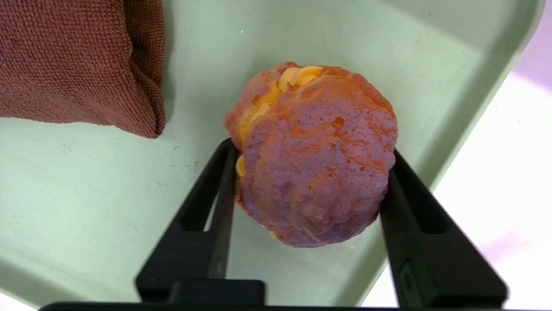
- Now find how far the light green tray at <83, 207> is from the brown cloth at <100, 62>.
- 10cm
